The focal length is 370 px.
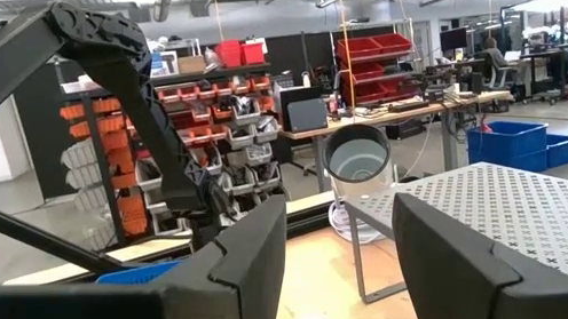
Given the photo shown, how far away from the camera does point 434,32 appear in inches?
202.86

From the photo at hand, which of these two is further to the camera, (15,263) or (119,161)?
(15,263)

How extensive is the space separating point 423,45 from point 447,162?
279.1 cm

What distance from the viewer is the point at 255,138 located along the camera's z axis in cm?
224.8

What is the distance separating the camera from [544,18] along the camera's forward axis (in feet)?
16.26

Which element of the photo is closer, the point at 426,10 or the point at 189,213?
the point at 189,213

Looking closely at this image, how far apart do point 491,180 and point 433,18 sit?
215.19 inches

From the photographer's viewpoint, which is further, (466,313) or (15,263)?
(15,263)

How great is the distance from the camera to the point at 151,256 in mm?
682

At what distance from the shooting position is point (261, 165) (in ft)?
7.78

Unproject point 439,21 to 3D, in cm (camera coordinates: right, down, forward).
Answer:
(223.6, -199.6, 513.3)

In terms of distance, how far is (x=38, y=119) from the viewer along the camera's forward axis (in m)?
3.63

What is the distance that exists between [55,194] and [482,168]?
415.8 centimetres

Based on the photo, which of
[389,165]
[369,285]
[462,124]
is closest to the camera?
[369,285]

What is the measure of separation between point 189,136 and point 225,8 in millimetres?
3117

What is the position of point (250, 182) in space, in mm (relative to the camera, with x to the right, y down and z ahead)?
(-209, 142, 2343)

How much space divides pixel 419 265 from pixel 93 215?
9.360ft

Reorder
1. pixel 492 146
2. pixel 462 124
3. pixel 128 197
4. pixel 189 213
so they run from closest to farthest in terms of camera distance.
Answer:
pixel 189 213 → pixel 128 197 → pixel 492 146 → pixel 462 124

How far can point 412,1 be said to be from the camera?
5.08m

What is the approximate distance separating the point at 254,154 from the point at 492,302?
7.265 ft

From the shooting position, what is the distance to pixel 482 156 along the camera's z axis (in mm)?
2948

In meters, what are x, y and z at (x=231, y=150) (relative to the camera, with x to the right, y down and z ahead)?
(-0.319, -0.058, 2.307)

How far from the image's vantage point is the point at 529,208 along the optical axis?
34.4cm
